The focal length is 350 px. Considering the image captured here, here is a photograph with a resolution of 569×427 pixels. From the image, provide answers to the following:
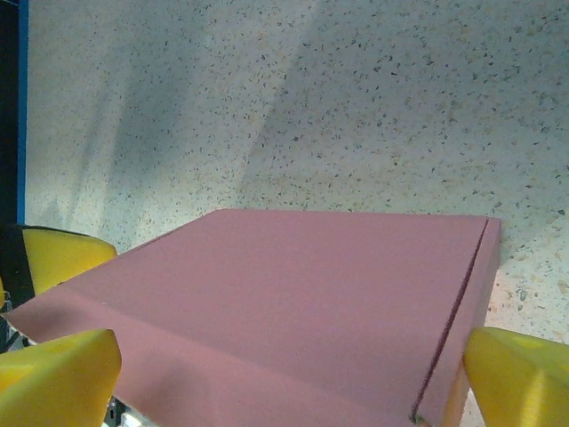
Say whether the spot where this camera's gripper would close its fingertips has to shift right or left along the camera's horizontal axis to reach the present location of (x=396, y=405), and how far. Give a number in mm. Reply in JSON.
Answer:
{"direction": "right", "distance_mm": 24}

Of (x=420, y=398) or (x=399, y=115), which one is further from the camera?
(x=399, y=115)

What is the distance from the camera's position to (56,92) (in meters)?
0.51

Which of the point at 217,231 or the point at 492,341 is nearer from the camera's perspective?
the point at 492,341

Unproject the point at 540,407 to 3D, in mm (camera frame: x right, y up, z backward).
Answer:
(50, -37, -67)

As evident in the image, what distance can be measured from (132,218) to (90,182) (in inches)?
4.45

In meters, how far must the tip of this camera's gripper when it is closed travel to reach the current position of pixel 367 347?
0.02

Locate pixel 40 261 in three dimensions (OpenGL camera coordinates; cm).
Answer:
(-15.6, -2.8, -22.0)

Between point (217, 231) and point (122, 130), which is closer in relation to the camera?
point (217, 231)

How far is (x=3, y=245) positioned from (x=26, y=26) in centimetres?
57.0

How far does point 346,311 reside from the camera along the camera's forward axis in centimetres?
11.3

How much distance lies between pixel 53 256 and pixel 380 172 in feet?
0.70

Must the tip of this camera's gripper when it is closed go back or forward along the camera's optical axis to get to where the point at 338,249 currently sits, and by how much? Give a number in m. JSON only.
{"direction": "forward", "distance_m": 0.067}

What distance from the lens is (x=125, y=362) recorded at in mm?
113

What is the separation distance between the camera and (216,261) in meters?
0.17

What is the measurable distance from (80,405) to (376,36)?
9.12 inches

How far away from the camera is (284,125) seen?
258mm

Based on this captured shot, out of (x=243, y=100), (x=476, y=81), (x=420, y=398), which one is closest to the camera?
(x=420, y=398)

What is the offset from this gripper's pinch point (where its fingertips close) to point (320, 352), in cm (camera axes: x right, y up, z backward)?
(0.8, -0.3, -0.5)

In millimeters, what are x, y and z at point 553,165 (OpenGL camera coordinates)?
(127, 24, -163)

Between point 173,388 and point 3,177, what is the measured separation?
728 mm

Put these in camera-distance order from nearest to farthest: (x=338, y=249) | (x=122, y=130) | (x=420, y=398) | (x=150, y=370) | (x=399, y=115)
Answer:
(x=420, y=398) → (x=150, y=370) → (x=338, y=249) → (x=399, y=115) → (x=122, y=130)

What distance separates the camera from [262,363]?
0.10m

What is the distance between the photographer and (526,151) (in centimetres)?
17.0

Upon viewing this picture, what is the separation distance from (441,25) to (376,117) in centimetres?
6.0

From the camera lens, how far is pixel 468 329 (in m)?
0.10

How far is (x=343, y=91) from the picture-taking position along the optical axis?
22.9 centimetres
